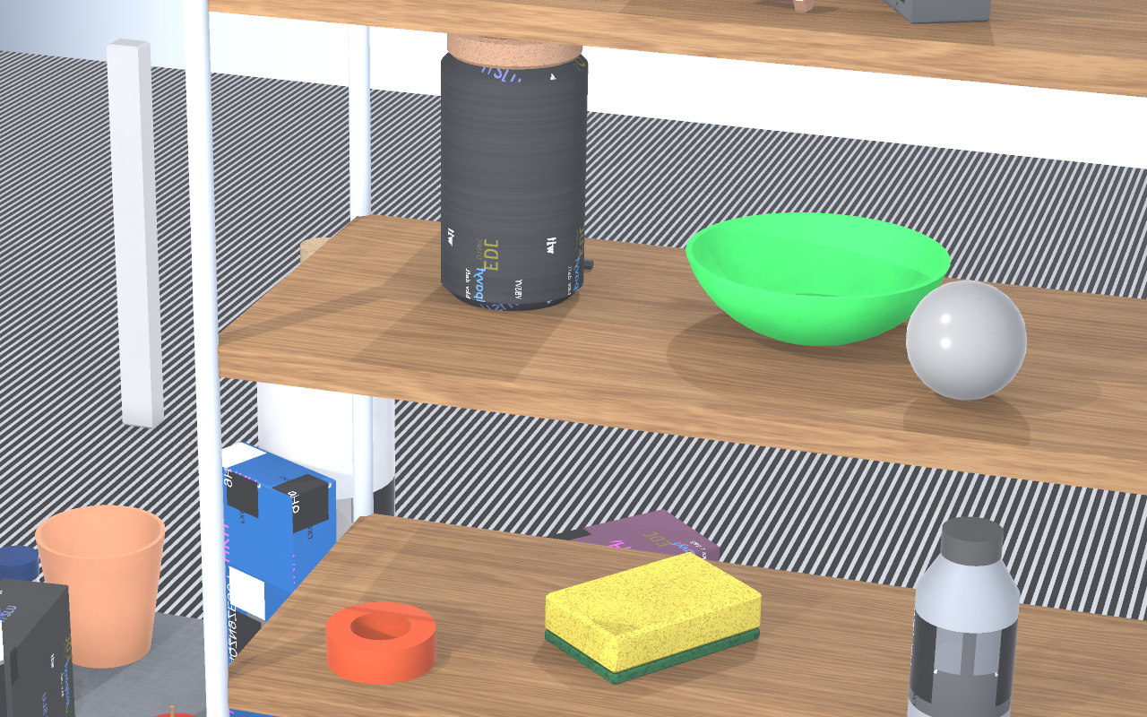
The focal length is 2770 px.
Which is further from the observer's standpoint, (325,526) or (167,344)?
(167,344)

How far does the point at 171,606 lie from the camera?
3.934 metres

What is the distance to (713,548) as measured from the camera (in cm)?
173.3

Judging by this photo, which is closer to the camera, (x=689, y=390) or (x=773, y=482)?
(x=689, y=390)

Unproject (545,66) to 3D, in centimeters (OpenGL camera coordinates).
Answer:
(-1.4, 14.5, -137.6)

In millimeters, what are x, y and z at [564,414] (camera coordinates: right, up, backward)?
(-4, -27, -1327)

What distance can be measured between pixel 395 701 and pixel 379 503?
1.234ft

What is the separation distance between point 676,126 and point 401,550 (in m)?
4.699

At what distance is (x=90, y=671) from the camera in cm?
186.9

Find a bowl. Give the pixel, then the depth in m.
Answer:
(816, 270), 1.449 m

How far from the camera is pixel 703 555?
5.679 ft

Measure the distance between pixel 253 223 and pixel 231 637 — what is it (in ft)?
12.484

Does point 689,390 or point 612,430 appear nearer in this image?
point 689,390

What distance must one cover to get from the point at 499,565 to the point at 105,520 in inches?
17.43

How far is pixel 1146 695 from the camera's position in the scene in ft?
4.716

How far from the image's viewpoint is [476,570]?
61.47 inches

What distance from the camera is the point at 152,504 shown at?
13.977 feet

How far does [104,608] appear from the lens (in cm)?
185.0
